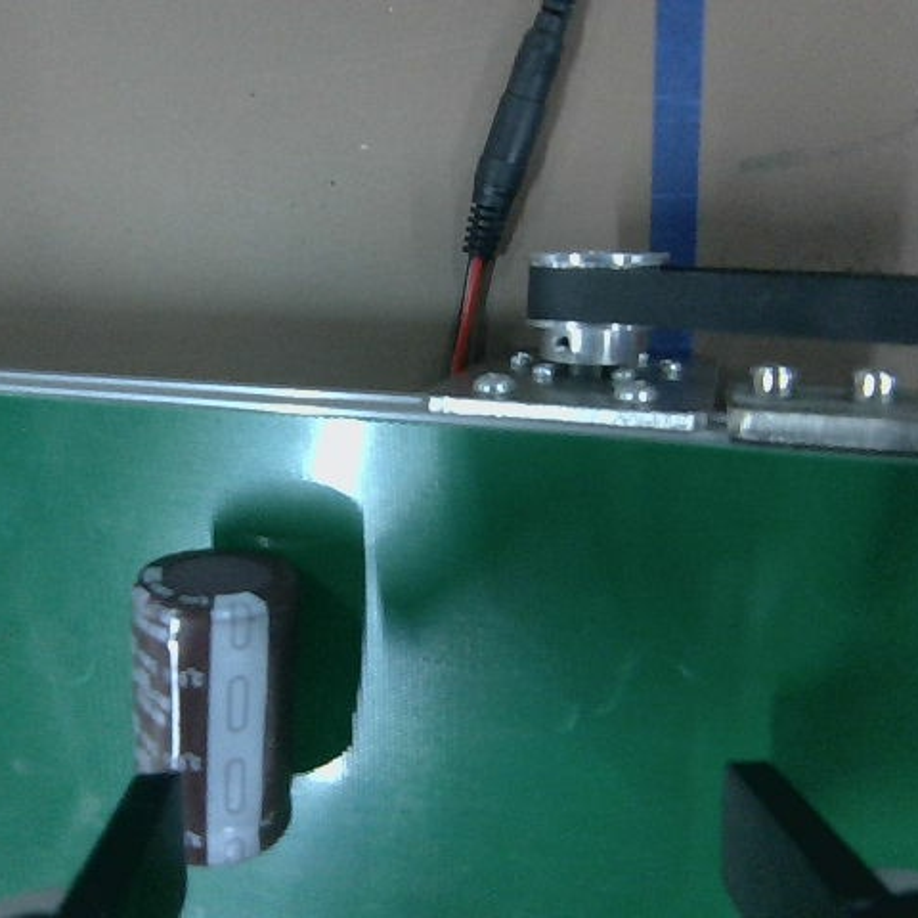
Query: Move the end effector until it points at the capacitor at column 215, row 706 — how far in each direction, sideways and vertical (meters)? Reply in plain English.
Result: The lateral and vertical move bringing the gripper in line with the capacitor at column 215, row 706 is 0.042 m left and 0.014 m up.
